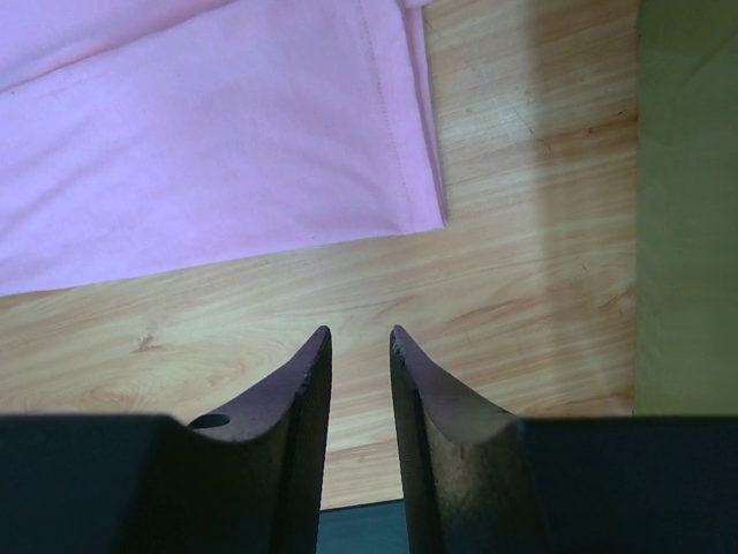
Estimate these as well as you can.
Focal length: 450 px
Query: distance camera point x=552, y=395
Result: 30.6 cm
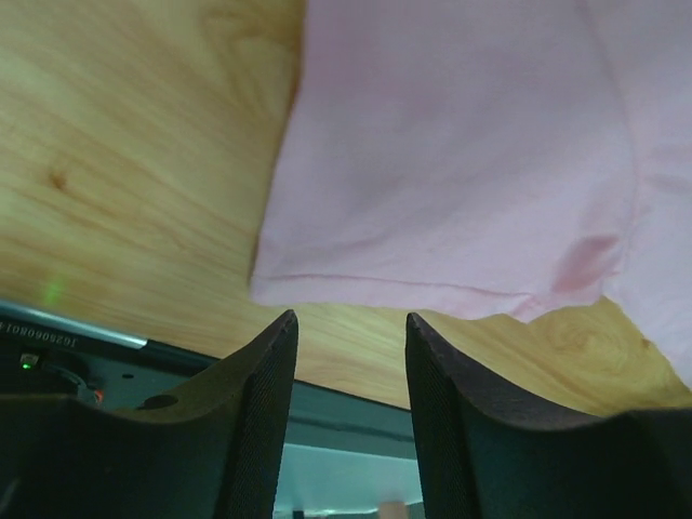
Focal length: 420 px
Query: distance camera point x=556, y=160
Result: 15.9 cm
